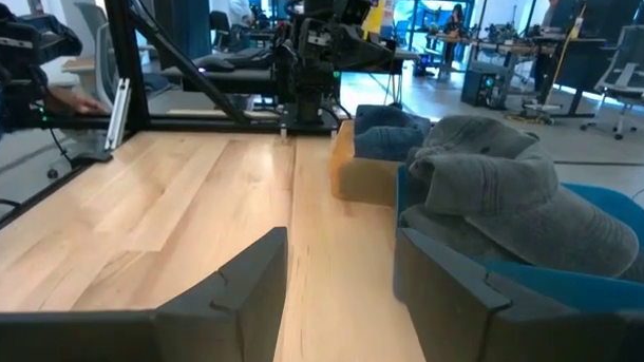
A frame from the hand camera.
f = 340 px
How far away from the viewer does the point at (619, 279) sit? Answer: 293 millimetres
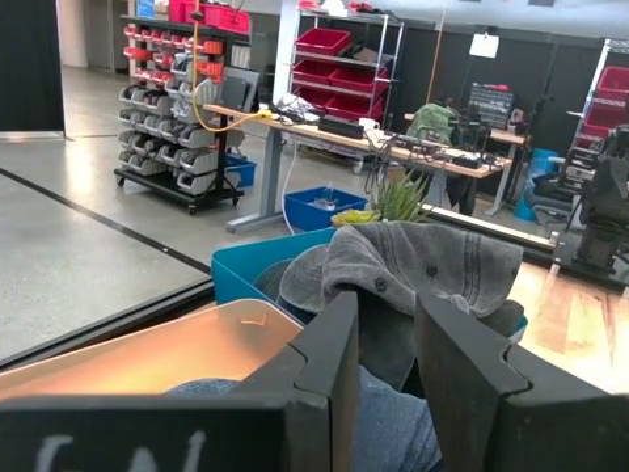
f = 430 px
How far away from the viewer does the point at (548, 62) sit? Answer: 3862 millimetres
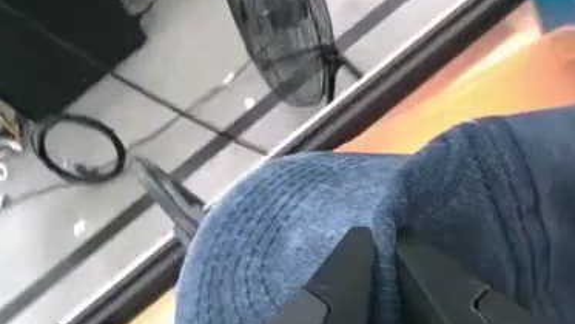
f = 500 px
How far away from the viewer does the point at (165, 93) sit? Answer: 2152 millimetres
